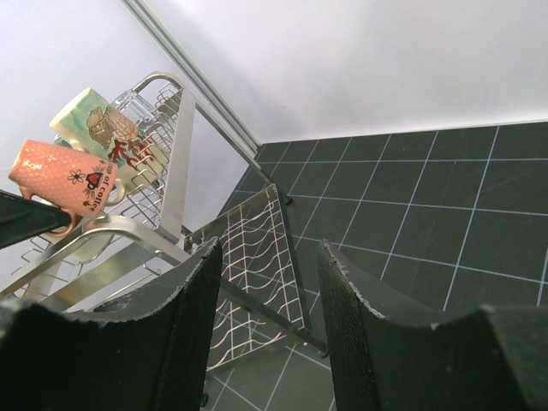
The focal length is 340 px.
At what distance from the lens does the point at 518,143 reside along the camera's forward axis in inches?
22.73

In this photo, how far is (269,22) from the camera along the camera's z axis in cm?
69.5

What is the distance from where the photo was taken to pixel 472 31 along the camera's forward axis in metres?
0.53

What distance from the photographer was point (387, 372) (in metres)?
0.06

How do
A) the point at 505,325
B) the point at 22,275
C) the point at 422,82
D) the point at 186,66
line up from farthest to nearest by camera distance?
the point at 186,66, the point at 422,82, the point at 22,275, the point at 505,325

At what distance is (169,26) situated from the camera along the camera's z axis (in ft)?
2.76

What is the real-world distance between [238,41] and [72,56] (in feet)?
1.21

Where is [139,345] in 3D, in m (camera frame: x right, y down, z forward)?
(-0.024, 0.025, 0.058)

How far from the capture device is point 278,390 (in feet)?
1.82

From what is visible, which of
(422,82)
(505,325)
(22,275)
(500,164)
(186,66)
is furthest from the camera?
(186,66)

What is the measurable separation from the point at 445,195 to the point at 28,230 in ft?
2.02

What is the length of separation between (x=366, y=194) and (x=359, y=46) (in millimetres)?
293

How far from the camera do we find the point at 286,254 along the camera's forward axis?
675 millimetres

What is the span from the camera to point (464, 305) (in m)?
0.48

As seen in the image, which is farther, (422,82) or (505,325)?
(422,82)

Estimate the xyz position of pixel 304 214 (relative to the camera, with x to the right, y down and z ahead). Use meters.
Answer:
(0.067, 0.022, 0.775)

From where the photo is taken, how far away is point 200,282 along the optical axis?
10.5 cm

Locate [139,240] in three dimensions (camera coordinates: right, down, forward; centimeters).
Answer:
(-12.8, 3.3, 31.5)

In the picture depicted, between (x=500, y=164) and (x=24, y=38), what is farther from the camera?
(x=24, y=38)

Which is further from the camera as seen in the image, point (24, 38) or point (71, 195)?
point (24, 38)

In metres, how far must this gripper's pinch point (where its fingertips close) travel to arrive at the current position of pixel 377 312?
0.08

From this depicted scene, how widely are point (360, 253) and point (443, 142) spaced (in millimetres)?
286

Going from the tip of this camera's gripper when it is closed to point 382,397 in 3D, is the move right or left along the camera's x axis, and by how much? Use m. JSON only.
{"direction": "right", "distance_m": 0.025}

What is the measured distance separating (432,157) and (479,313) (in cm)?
69.8

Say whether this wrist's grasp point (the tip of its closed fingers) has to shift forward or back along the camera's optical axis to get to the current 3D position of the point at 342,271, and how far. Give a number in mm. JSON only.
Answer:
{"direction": "back", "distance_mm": 44}

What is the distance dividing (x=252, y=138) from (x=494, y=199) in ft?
2.35

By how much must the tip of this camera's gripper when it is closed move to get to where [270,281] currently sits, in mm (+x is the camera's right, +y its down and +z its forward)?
(-7, 131, 506)
